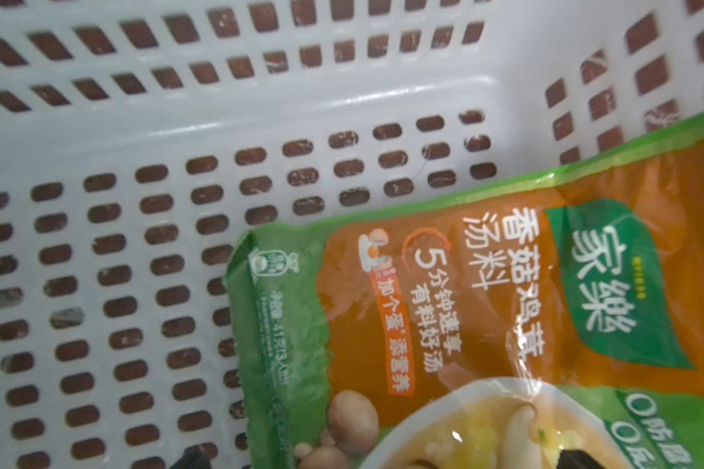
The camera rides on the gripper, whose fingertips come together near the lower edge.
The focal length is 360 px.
Q1. How far forward until the jaws are level with the white basket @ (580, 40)?
A1. 5.8cm

Q2. Identify whether the green packet is left or right of the gripper in the image.
A2. right

Q3. Approach-axis distance from fingertips to the green packet, please.
A3. 2.2cm

Q4. To get my fingers lined up with the white basket, which way and how far do I move sideways?
A4. right: 5.7cm

Q5. How much higher or lower than the tool line is the green packet, as seen by the wrist camera?
A5. up: 2.4cm

Q6. Does the robot need to move its hand up or down, as its camera sees things, to point at the white basket?
A6. up

